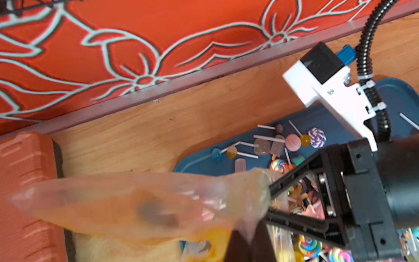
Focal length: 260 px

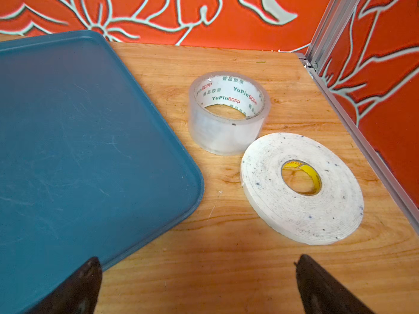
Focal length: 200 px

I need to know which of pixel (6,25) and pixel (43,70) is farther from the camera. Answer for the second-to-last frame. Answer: Pixel (43,70)
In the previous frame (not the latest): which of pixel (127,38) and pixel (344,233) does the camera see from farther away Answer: Pixel (127,38)
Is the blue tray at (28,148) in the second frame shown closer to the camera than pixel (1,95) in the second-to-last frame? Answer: Yes
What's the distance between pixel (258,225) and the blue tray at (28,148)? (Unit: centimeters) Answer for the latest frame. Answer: Around 24.4 cm
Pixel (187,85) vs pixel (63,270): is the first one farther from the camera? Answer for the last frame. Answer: Yes
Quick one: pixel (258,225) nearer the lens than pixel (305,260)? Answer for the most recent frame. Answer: No
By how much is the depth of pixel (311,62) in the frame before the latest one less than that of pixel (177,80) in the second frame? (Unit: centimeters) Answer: 9.5 cm
